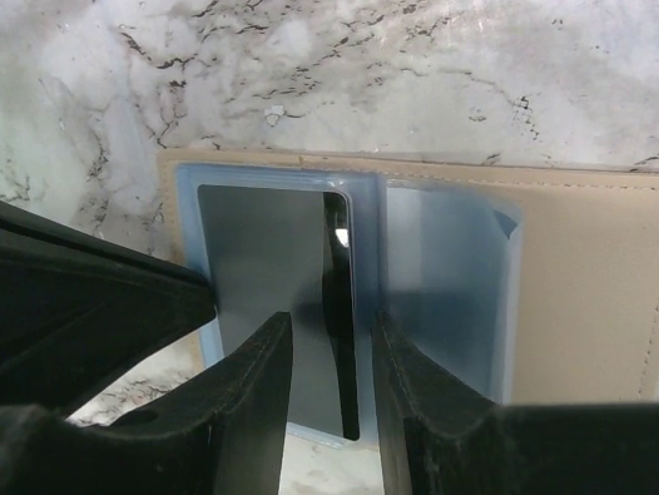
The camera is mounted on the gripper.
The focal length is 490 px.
deeper object, the spot at <110, 46> vs the spot at <426, 362> - the spot at <110, 46>
deeper object, the spot at <99, 296> vs the spot at <652, 187> - the spot at <99, 296>
deeper object, the spot at <142, 202> vs the spot at <474, 159> - the spot at <142, 202>
